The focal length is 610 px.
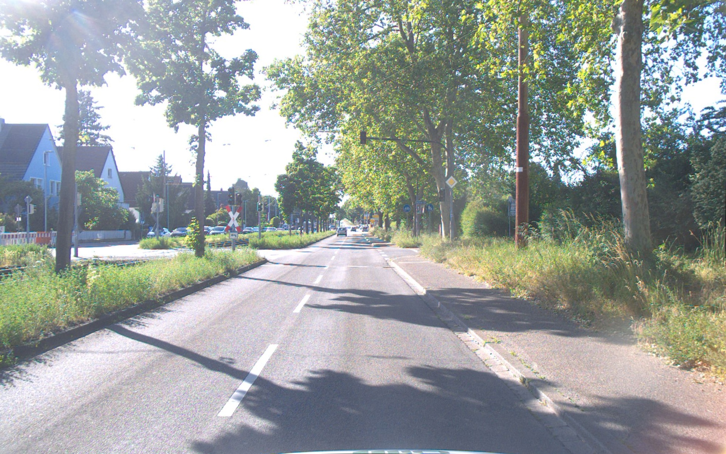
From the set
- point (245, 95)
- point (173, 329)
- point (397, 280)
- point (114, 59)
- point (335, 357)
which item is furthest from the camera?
point (245, 95)

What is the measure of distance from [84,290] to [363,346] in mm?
5184

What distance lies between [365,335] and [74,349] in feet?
12.4

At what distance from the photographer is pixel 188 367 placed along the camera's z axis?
662cm

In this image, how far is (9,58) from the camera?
10.3 metres

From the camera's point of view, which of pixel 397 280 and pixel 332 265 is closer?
pixel 397 280

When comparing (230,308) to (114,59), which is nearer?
(230,308)

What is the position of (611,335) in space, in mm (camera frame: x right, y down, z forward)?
(3151, 1381, 7914)

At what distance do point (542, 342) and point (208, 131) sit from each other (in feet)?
53.4

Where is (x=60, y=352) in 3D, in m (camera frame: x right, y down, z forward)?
(-3.76, 1.50, 7.44)

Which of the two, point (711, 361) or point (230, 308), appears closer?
point (711, 361)

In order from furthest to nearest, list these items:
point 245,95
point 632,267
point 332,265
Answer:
point 332,265
point 245,95
point 632,267

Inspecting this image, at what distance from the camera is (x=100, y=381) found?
5997 mm

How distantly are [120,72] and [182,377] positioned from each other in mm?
7844

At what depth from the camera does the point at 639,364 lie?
249 inches

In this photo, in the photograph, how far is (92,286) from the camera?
9.88m

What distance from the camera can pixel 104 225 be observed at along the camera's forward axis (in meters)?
62.9

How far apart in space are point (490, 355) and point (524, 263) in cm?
647

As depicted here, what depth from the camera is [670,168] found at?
1974 centimetres

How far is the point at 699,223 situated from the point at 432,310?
1090 cm

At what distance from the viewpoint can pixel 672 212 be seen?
19.1m

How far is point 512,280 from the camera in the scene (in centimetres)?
1340

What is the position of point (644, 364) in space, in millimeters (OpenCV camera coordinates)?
(2840, 1389, 6291)
